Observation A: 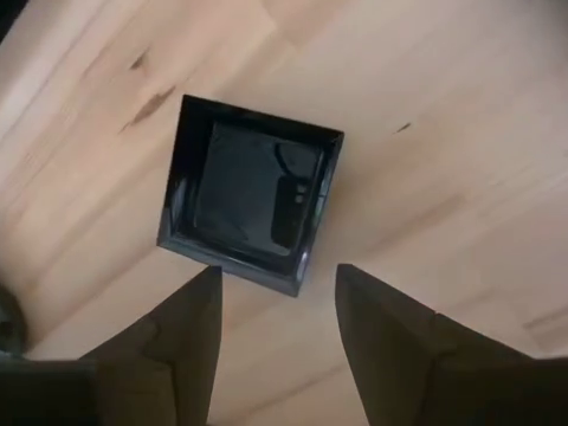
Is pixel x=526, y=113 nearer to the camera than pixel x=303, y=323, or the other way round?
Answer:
Between pixel x=526, y=113 and pixel x=303, y=323, the nearer to the camera turns out to be pixel x=526, y=113.
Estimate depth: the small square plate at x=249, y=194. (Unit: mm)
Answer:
The distance between the camera and the small square plate at x=249, y=194 comes out to 152 millimetres.
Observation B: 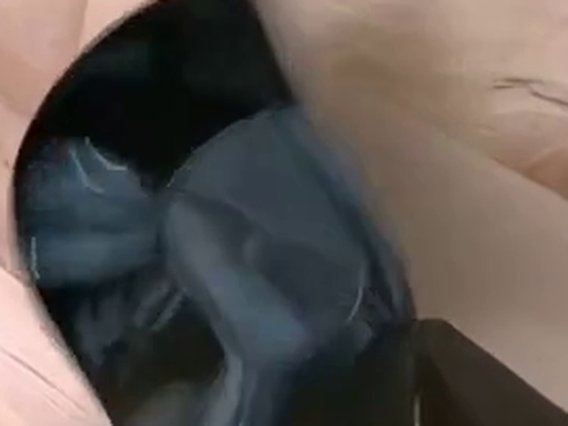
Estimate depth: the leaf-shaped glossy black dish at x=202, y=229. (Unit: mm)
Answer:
From the viewpoint of this photo, the leaf-shaped glossy black dish at x=202, y=229 is 126 millimetres away.
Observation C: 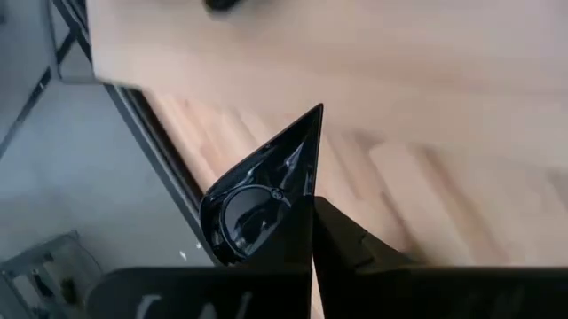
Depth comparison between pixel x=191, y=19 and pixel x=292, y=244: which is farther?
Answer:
Of pixel x=191, y=19 and pixel x=292, y=244, the one sitting further away is pixel x=191, y=19.
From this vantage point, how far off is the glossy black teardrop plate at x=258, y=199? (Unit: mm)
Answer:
The image puts the glossy black teardrop plate at x=258, y=199 at a depth of 118 millimetres.
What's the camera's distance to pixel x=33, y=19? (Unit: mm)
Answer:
The camera depth at pixel x=33, y=19 is 1828 millimetres.
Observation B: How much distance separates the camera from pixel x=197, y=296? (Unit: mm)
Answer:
The estimated depth of pixel x=197, y=296 from the camera is 127 millimetres.
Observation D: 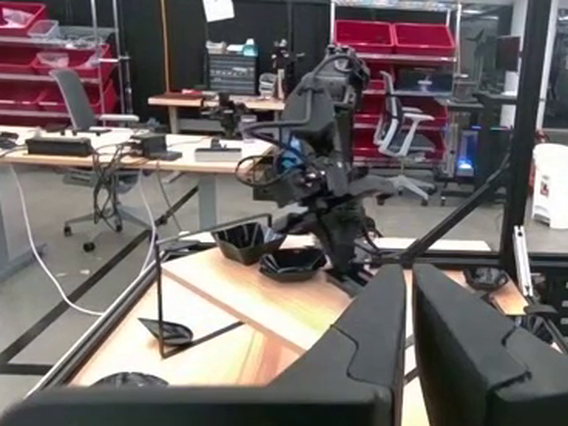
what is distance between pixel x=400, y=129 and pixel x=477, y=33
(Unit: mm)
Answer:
The distance of pixel x=400, y=129 from pixel x=477, y=33 is about 1296 millimetres.
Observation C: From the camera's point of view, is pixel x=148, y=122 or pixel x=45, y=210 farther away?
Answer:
Of pixel x=45, y=210 and pixel x=148, y=122, the one sitting further away is pixel x=45, y=210.
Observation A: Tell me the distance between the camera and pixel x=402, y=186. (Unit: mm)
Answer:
Pixel x=402, y=186 lies at roughly 141 millimetres from the camera.
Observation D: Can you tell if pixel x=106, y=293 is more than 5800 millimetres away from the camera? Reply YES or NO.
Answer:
NO
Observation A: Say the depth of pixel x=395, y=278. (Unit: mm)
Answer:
The distance from the camera to pixel x=395, y=278 is 147 millimetres.
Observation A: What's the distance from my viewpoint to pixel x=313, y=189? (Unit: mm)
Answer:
The depth of pixel x=313, y=189 is 145 millimetres.
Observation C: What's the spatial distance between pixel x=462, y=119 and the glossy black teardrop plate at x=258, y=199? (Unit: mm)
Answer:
The glossy black teardrop plate at x=258, y=199 lies at a distance from pixel x=462, y=119 of about 122 millimetres.
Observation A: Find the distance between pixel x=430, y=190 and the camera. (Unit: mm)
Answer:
The estimated depth of pixel x=430, y=190 from the camera is 139 millimetres.
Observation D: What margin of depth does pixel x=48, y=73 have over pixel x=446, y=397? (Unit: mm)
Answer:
How much farther pixel x=48, y=73 is than pixel x=446, y=397 from the camera: 4510 millimetres.
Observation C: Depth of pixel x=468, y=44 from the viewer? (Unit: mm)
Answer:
The depth of pixel x=468, y=44 is 148 millimetres.
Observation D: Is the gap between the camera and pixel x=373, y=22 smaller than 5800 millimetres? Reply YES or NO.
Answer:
YES
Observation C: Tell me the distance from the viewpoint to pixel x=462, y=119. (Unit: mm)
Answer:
Relative to the camera, pixel x=462, y=119 sits at a depth of 157 millimetres.
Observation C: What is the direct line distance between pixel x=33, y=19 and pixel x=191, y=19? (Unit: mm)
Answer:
Pixel x=33, y=19 and pixel x=191, y=19 are 2378 millimetres apart.
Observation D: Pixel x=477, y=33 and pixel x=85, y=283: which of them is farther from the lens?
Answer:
When pixel x=477, y=33 and pixel x=85, y=283 are compared by camera distance, the farther is pixel x=477, y=33.
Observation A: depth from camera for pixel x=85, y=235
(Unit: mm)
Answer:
By my estimate, pixel x=85, y=235 is 184 millimetres from the camera.
